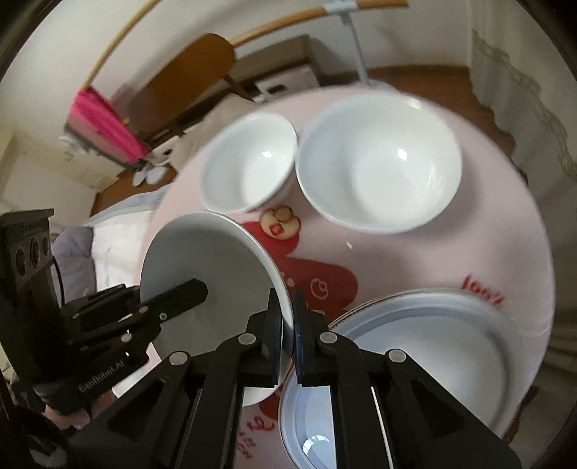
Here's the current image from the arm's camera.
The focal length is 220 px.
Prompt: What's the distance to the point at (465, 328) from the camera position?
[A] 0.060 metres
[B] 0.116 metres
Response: [B]

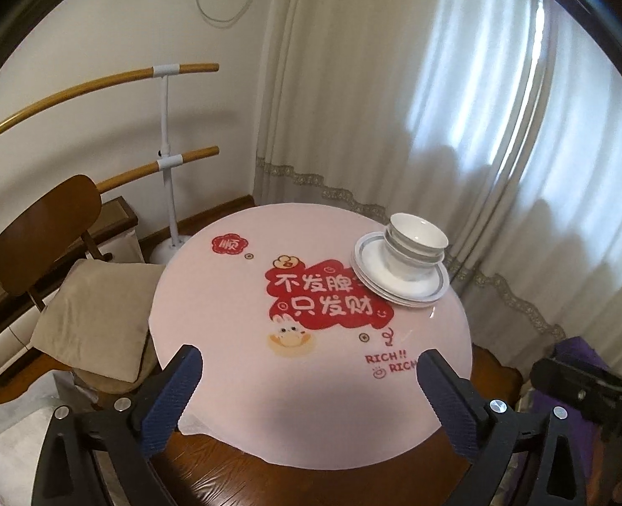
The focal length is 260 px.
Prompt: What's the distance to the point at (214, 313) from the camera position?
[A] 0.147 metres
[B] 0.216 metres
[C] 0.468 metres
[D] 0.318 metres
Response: [C]

